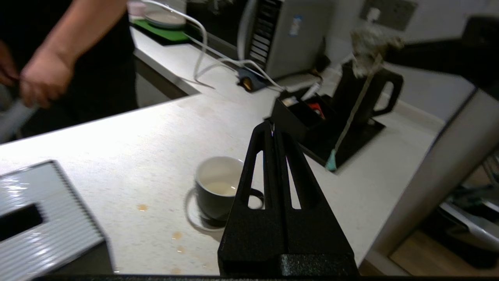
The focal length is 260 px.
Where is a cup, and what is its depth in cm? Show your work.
Position in the image: (219, 172)
Edge pixels: (206, 217), (223, 156)
Apparent size = sqrt((223 - 206)^2 + (217 - 156)^2) = 63 px
True size ≈ 10.1 cm
Distance = focal length * true size / apparent size = 260 * 10.1 / 63 = 41.7 cm
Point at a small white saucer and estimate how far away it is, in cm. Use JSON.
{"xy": [195, 216], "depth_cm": 43.5}
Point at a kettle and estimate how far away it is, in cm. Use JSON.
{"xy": [351, 85], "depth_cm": 70.7}
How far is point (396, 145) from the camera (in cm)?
75.6
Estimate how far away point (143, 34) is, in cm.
108.4
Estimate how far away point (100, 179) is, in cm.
45.2
